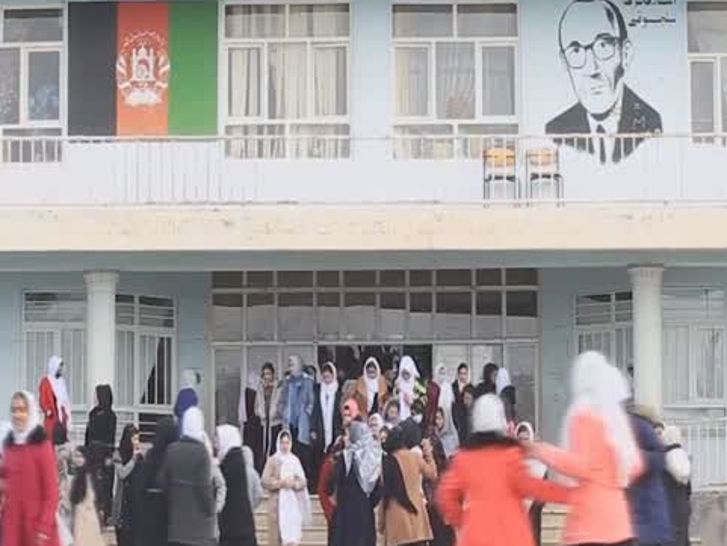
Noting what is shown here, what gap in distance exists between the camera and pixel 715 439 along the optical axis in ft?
88.2

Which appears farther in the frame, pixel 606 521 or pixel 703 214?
pixel 703 214

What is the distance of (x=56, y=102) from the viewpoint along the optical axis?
2852cm

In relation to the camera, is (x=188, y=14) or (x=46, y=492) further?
(x=188, y=14)

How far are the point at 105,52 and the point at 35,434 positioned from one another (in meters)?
14.7

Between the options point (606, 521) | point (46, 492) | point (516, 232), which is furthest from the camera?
point (516, 232)

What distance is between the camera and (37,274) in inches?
1143

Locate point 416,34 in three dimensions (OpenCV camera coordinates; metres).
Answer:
(0.69, -3.12, 28.50)

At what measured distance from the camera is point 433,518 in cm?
2174

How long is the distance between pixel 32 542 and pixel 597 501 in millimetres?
4553

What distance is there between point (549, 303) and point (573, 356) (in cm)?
81

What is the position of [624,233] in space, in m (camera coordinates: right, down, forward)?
(3.22, -0.48, 26.90)

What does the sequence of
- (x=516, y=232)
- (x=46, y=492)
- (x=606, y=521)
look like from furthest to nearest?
(x=516, y=232), (x=46, y=492), (x=606, y=521)

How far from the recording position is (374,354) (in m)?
29.7

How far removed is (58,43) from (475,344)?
691cm

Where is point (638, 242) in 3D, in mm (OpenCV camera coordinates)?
(3384, -372, 26850)

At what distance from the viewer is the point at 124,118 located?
28.3 m

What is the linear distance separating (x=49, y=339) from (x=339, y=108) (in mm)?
4997

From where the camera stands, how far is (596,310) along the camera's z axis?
29.6 metres

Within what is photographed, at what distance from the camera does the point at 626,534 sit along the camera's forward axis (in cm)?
1123

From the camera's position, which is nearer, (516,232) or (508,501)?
(508,501)

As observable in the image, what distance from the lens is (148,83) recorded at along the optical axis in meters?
28.5

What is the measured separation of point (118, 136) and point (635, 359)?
7.19 m
